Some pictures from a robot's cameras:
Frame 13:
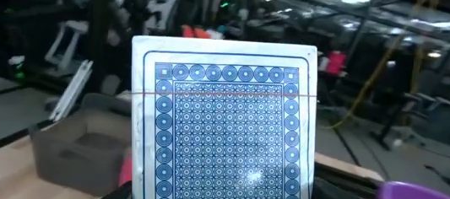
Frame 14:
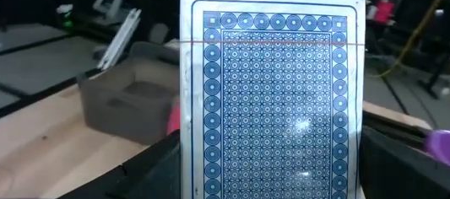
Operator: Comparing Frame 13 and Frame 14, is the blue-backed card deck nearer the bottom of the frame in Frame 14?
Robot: No
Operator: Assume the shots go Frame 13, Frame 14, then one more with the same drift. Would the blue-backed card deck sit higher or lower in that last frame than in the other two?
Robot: Higher
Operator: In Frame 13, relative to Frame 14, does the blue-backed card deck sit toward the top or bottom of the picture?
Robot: Bottom
